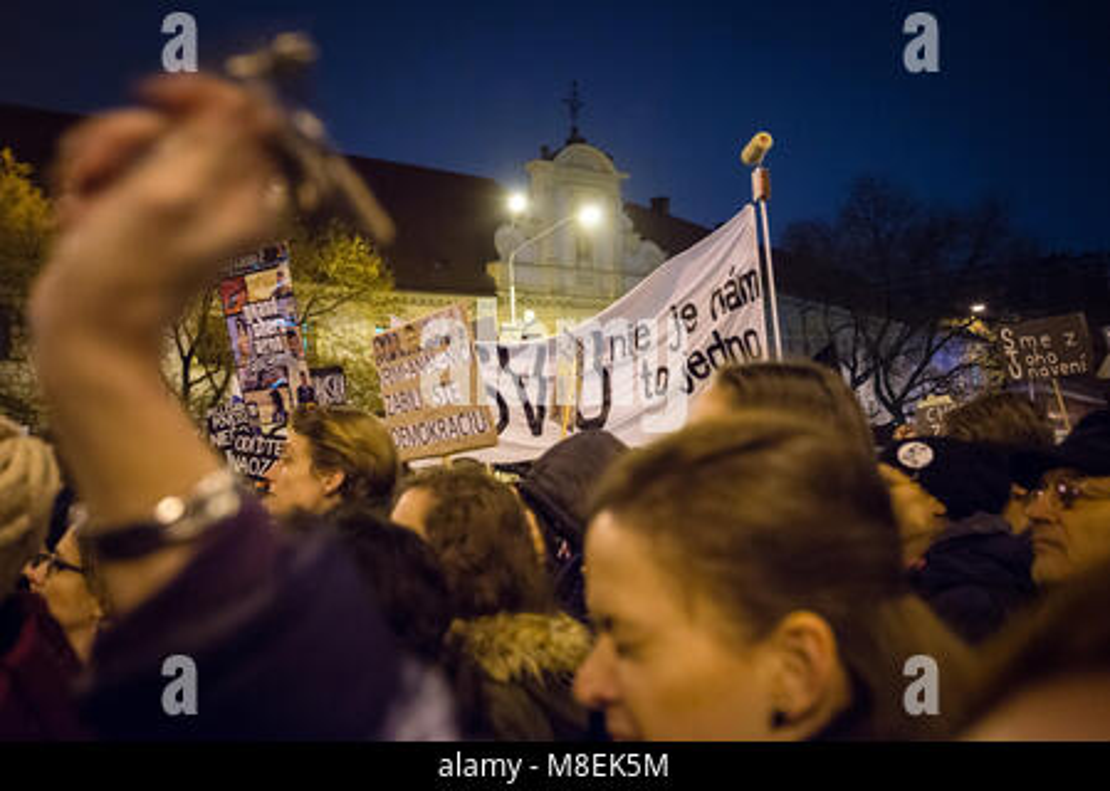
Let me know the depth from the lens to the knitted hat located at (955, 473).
7.3 ft
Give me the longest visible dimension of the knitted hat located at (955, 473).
0.9 ft
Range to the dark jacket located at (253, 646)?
3.4 ft
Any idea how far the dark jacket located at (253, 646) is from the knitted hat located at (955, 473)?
5.4 ft
